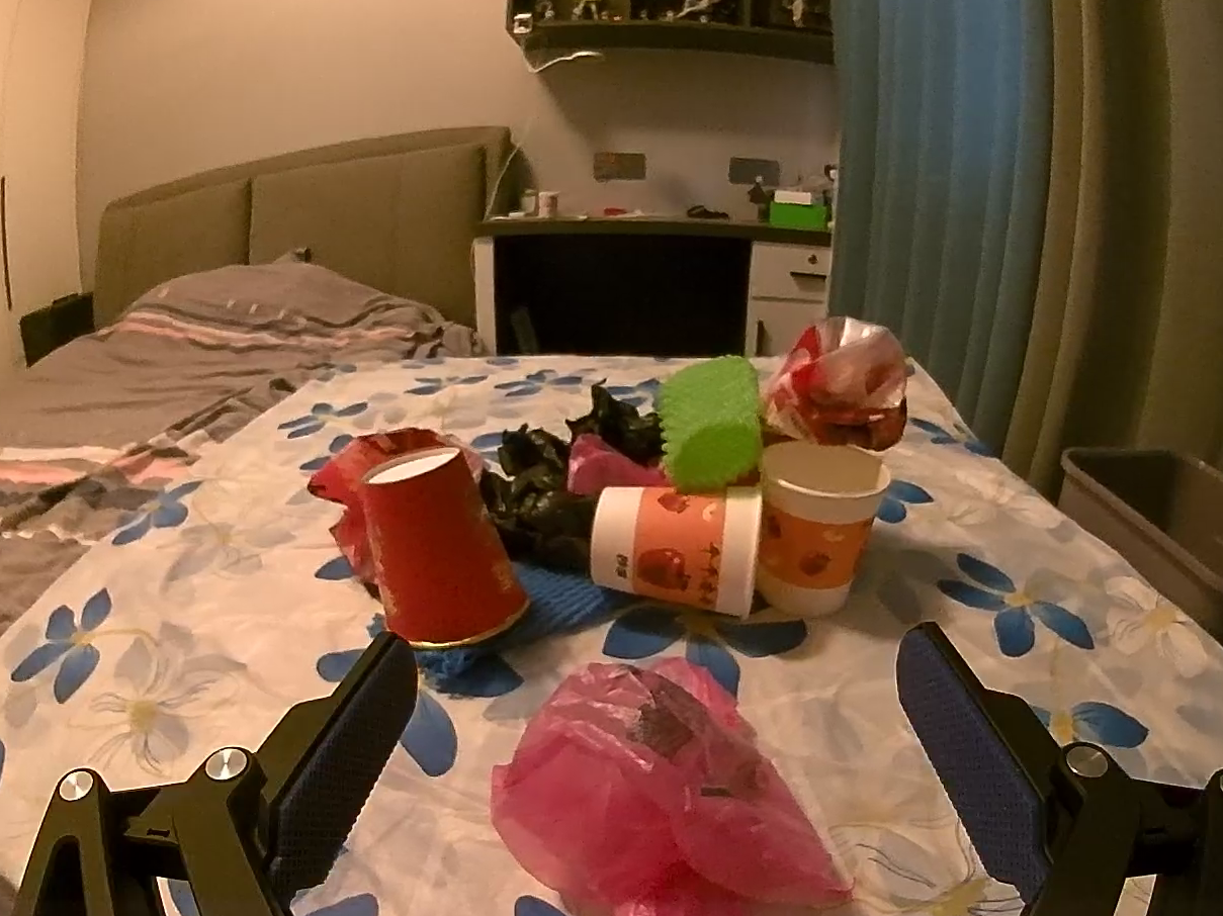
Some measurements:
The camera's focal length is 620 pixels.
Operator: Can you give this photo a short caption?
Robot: Cups and crumpled bags on a floral tablecloth
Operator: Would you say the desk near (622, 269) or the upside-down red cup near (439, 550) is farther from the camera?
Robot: the desk
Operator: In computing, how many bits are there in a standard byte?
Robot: Eight bits
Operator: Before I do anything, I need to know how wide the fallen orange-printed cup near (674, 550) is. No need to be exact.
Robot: 2 inches
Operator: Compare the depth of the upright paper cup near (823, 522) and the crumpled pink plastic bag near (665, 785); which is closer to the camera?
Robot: the crumpled pink plastic bag
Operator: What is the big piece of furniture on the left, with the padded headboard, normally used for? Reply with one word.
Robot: Sleeping
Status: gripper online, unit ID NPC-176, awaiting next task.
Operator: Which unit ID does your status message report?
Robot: NPC-176
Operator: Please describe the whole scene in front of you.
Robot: I'm looking across a table with a blue and white floral cover, where paper cups, crumpled plastic bags and a bumpy green object are gathered, with a pink bag closest to my gripper. Behind it is a bedroom with a bed on the left, a desk against the wall and blue curtains on the right. A grey bin stands on the right side.
